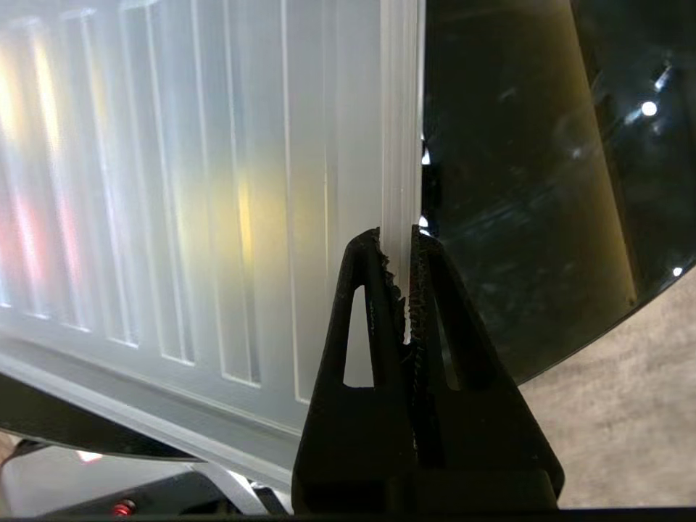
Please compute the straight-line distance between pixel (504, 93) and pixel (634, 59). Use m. Looks like 0.070 m.
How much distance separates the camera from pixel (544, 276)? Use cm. 29.4 cm or so.
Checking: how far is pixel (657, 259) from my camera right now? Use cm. Estimated at 28.7 cm.
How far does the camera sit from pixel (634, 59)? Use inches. Estimated at 10.0 in.
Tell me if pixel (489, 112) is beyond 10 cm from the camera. yes
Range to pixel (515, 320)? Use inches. Around 12.0 in.
